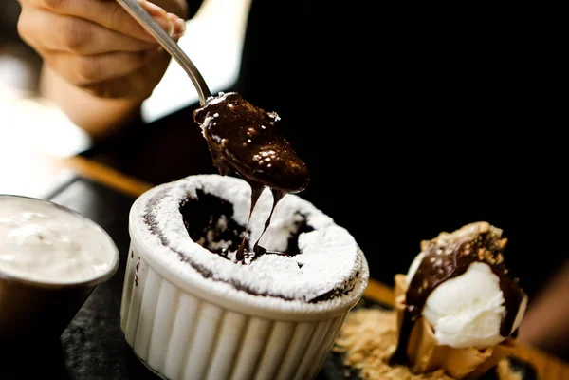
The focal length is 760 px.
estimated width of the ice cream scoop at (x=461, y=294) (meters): 0.047
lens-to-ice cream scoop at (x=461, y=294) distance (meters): 0.292
